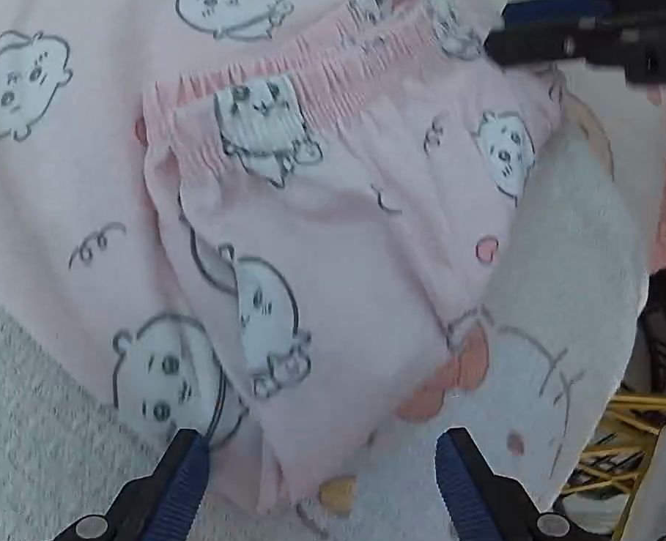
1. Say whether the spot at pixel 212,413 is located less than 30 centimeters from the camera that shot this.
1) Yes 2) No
1
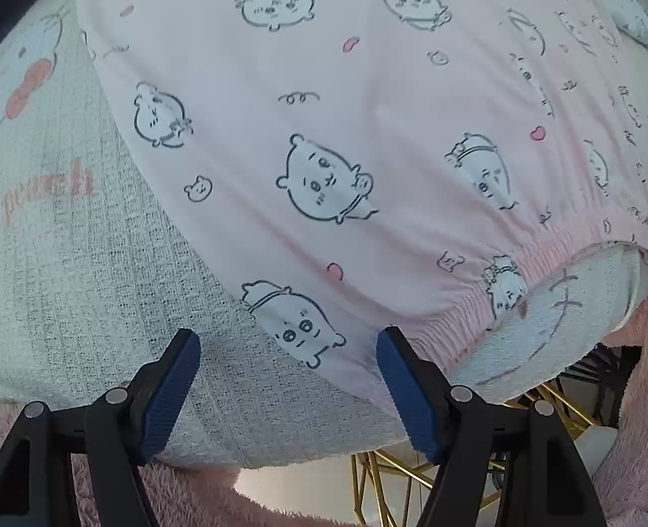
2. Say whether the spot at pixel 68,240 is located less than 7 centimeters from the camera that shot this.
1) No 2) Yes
1
